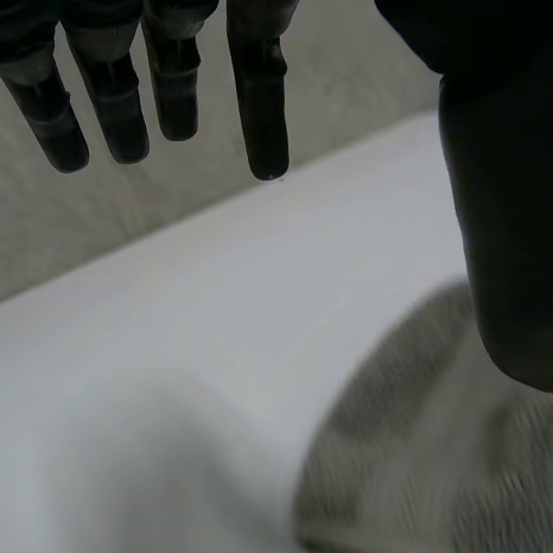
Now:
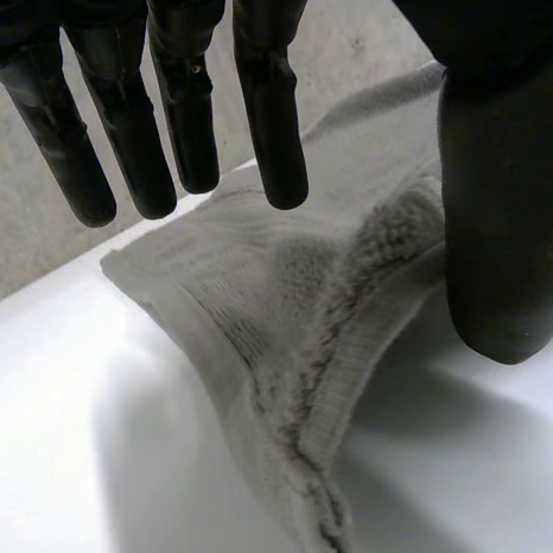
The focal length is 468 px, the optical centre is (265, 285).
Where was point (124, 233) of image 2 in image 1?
out of view
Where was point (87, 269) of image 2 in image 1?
out of view
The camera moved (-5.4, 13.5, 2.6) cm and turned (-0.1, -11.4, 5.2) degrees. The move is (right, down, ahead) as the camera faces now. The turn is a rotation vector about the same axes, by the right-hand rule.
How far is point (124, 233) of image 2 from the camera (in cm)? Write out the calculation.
Match in image 1: out of view, so can't triangulate
Estimated depth ≈ 59.0 cm
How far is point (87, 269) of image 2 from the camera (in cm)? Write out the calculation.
Match in image 1: out of view, so can't triangulate
Estimated depth ≈ 49.8 cm
